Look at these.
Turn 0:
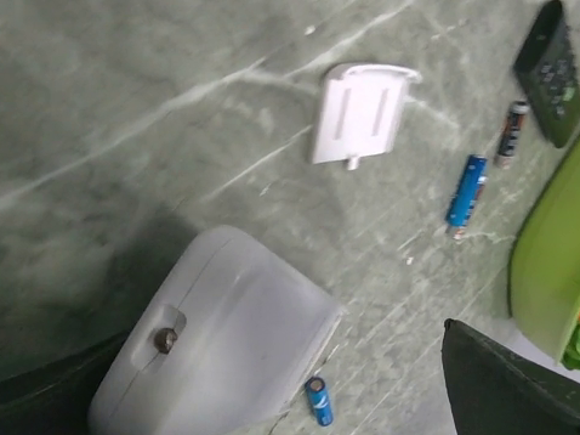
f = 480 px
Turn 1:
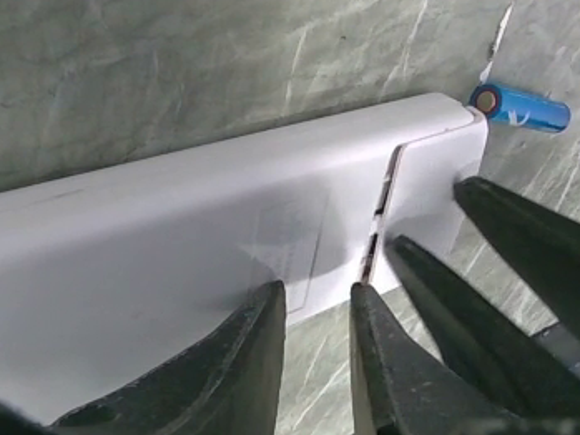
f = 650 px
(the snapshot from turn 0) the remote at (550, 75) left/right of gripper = right
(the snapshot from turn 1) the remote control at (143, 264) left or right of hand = left
